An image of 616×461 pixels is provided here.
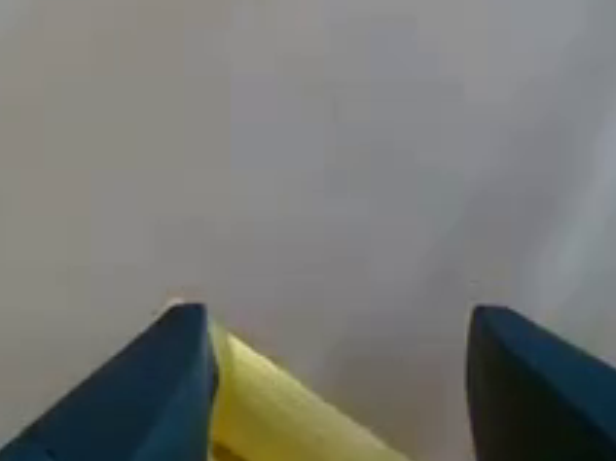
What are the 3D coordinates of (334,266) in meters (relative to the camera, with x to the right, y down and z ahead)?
(0.003, 0.004, 0.117)

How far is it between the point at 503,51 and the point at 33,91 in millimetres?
65

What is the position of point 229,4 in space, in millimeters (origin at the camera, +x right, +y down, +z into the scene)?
(-11, -33, 134)

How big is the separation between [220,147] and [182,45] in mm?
18

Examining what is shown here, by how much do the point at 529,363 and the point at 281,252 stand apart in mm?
39

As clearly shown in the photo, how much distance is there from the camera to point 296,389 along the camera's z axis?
0.359 ft

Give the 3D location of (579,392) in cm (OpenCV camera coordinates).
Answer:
(2.3, 1.4, 8.3)

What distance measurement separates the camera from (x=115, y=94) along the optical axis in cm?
12.7

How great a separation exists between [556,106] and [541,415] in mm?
57

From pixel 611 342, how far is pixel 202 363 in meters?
0.050

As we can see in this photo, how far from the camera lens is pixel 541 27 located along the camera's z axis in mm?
134

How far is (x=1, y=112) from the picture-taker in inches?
4.90

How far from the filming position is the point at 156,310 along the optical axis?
11.3cm

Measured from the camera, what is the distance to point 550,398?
0.271 ft

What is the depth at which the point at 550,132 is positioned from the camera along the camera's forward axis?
127 mm

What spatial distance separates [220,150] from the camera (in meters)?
0.123

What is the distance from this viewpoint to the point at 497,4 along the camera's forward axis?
0.446 feet
